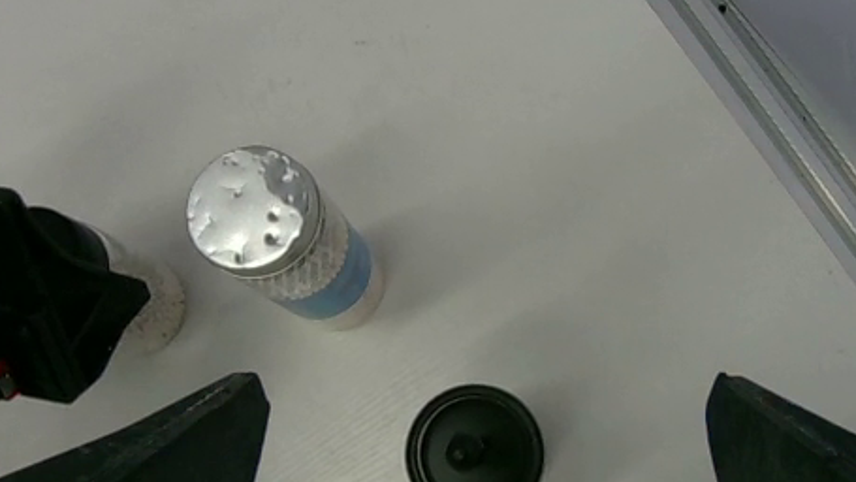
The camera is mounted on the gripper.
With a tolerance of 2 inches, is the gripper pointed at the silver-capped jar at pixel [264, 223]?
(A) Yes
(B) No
(B)
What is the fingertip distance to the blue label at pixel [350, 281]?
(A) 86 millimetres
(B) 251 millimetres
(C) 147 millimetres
(B)
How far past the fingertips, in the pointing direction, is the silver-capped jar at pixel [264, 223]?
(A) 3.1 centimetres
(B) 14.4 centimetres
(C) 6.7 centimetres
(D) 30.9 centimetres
(B)
